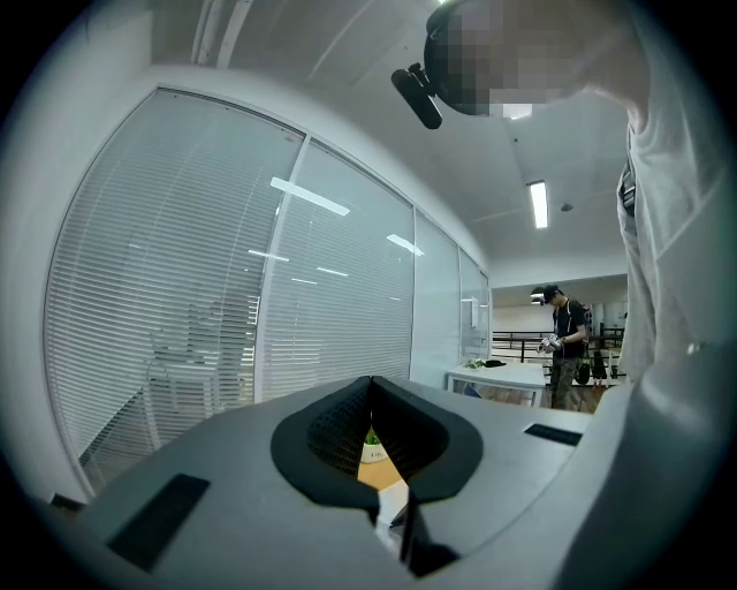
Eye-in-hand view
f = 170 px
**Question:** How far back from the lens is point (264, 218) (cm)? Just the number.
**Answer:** 73.5

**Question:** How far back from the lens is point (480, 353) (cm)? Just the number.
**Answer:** 296.6

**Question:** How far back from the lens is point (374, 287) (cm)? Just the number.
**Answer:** 119.8

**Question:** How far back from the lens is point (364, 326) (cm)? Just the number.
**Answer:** 111.2

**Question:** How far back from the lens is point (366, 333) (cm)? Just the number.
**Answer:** 112.0

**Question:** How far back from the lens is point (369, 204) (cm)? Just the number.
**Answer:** 121.7

